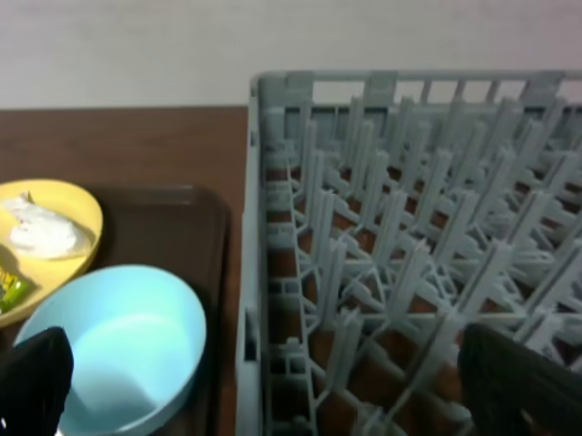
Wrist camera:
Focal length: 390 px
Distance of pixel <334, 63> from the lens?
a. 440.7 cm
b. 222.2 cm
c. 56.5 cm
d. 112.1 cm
c
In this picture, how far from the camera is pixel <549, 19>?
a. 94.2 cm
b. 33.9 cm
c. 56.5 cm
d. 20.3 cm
c
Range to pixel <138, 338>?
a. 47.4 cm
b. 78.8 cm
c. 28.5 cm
c
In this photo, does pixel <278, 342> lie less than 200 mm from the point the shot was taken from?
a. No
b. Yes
a
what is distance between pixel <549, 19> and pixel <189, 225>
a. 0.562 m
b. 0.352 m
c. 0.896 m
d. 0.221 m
a
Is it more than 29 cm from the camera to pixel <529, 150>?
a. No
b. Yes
b
